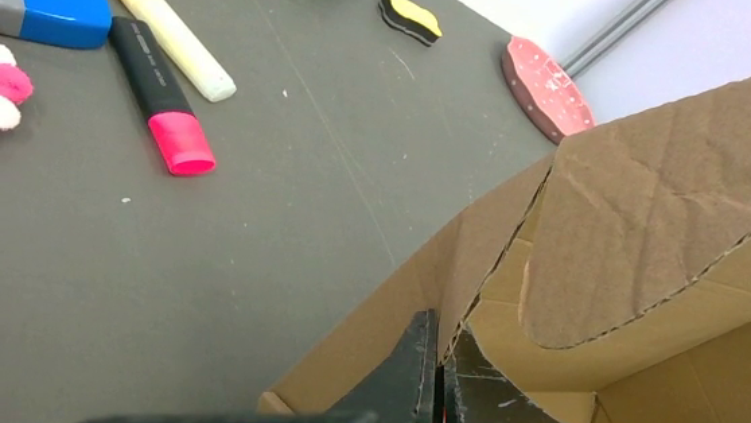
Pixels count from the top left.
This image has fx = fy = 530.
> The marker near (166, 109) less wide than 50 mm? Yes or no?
Yes.
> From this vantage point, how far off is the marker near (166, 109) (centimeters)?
28.8 cm.
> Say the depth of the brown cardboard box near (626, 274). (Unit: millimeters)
96 mm.
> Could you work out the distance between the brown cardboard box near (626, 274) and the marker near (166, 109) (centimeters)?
27.9 cm.
